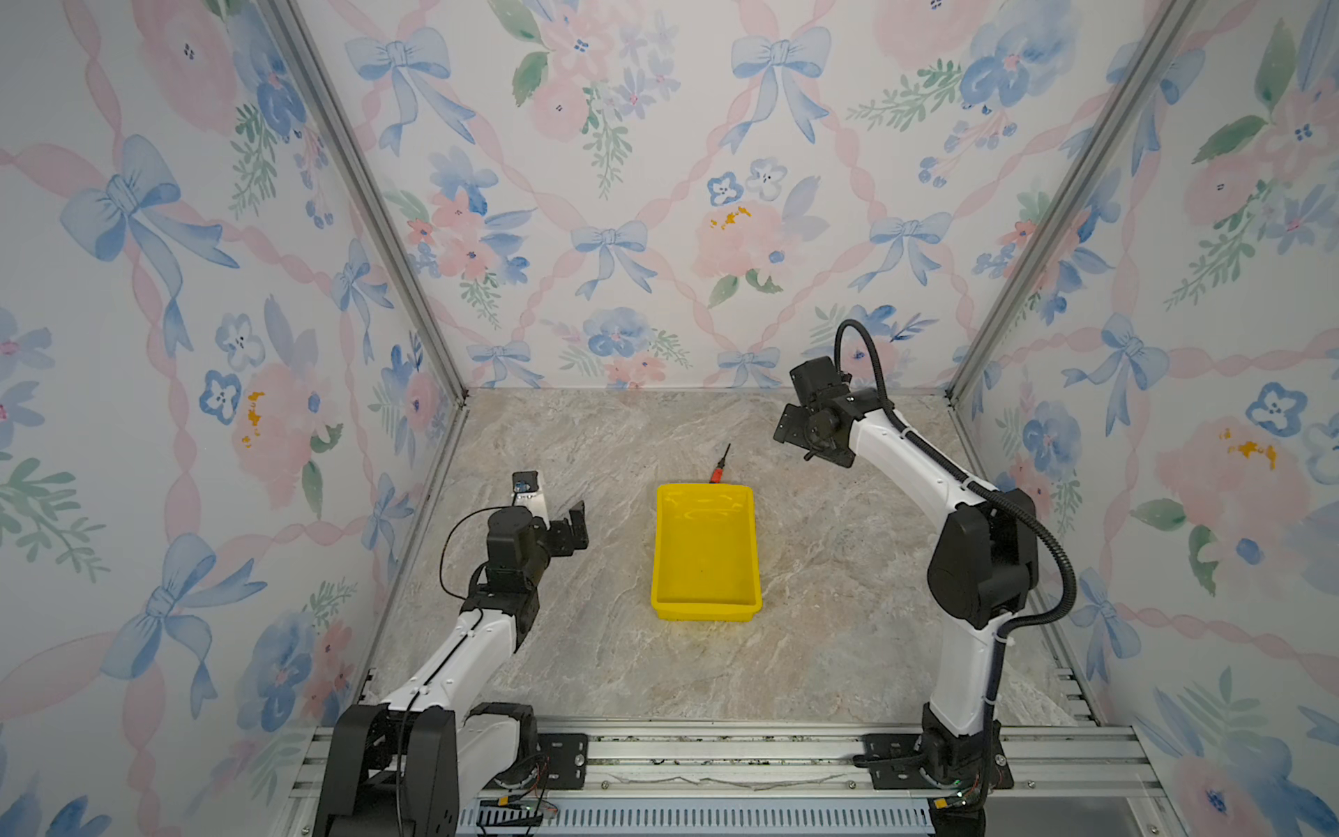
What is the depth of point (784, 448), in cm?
112.5
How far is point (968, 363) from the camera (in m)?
1.18
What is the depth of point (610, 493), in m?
1.05
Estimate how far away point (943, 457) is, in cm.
57.6
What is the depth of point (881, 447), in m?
0.63
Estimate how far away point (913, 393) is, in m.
1.26
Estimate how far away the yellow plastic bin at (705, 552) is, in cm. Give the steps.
Endpoints: (652, 552), (758, 552)
True size ≈ 18.2 cm
Size in pixels = 758 - 652 = 106 px
Focal length ≈ 520 px
Depth = focal length * true size / size in pixels = 520 * 18.2 / 106 = 89.3 cm
